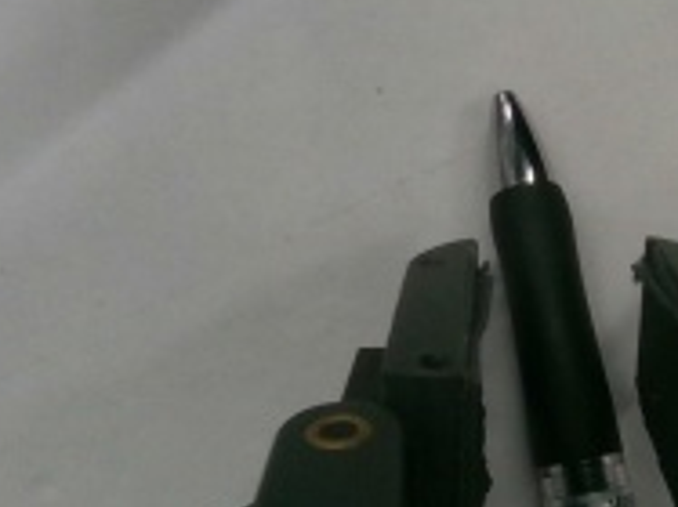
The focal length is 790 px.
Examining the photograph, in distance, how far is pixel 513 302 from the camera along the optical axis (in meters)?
0.106

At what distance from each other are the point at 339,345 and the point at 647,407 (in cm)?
4.4

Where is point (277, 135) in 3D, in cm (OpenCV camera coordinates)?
(-0.9, -1.8, 12.5)

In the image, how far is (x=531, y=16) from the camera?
12.6 cm

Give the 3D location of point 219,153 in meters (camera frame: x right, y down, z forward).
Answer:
(-0.018, -0.015, 0.126)

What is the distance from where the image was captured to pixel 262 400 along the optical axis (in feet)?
0.374

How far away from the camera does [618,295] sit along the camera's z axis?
0.365ft

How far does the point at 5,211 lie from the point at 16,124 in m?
0.014

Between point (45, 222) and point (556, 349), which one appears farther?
point (45, 222)

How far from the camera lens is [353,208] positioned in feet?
0.395

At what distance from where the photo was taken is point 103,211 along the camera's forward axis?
4.93 inches

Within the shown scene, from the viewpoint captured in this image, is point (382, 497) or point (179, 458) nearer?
point (382, 497)

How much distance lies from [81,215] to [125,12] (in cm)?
3.5

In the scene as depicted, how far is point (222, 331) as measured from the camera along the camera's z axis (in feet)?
0.386

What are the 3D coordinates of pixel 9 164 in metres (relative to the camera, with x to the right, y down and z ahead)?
(-0.049, -0.013, 0.129)

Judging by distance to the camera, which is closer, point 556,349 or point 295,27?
point 556,349

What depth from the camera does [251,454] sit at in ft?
0.368

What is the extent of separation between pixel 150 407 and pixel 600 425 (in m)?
0.062

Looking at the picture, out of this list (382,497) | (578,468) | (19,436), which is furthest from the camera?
(19,436)

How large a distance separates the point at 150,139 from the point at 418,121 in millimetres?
41

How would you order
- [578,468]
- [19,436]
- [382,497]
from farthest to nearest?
[19,436] > [578,468] > [382,497]

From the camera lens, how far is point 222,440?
0.113 metres
